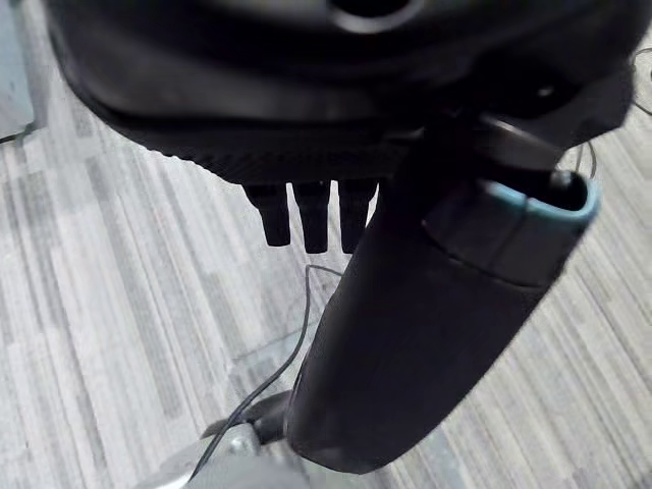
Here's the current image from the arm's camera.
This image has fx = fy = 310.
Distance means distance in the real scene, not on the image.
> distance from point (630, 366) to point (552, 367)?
Approximately 209 mm
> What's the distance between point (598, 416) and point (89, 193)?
Approximately 1279 mm
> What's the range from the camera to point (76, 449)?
Approximately 563 mm
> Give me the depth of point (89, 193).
Approximately 700 mm
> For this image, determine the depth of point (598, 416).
Approximately 708 mm
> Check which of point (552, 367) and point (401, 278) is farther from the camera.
Point (552, 367)
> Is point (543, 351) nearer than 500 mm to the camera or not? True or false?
False
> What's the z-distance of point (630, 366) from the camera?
Approximately 747 mm
